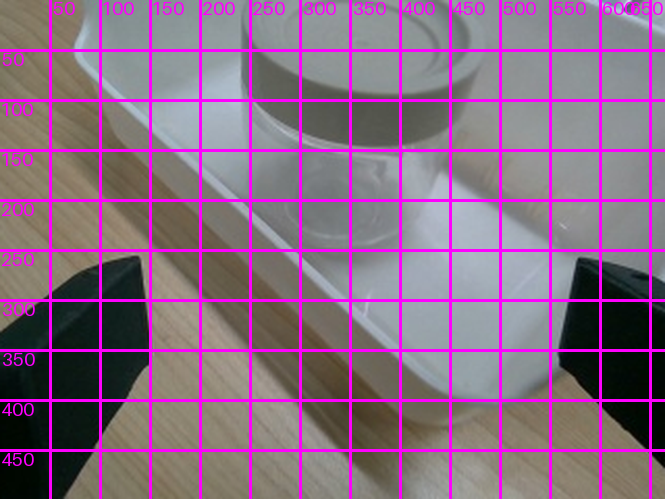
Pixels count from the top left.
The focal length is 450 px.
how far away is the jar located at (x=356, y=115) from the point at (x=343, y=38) 39 millimetres
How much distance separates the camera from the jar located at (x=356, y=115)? 127 millimetres
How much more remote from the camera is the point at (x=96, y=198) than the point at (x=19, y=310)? 37 millimetres
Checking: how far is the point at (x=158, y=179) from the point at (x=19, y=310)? 84 millimetres
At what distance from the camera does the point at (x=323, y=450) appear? 153 millimetres
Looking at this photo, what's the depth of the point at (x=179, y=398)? 158 millimetres
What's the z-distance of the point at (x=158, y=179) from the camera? 217 millimetres
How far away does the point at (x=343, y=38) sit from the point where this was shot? 149 millimetres
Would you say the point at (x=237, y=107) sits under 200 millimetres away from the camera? Nope
